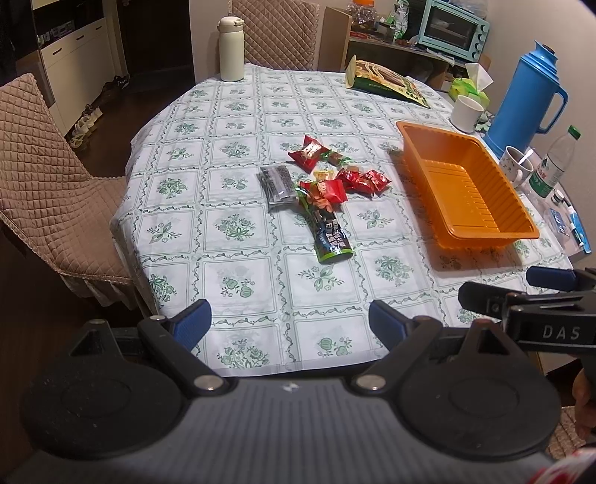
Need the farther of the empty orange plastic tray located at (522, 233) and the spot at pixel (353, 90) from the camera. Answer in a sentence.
The spot at pixel (353, 90) is further.
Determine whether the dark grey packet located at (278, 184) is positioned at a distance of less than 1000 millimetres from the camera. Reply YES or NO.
YES
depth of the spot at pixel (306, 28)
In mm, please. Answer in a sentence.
I'd say 1050 millimetres.
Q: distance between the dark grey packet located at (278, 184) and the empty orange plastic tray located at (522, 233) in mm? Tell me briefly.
Estimated: 388 millimetres.
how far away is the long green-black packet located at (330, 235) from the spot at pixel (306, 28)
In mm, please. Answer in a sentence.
That's roughly 1206 millimetres.
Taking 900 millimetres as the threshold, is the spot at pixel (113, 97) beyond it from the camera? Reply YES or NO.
YES
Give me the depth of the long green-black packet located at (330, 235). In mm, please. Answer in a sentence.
The depth is 352 millimetres.
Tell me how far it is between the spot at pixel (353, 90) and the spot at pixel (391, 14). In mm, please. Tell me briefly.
Approximately 1015 millimetres.
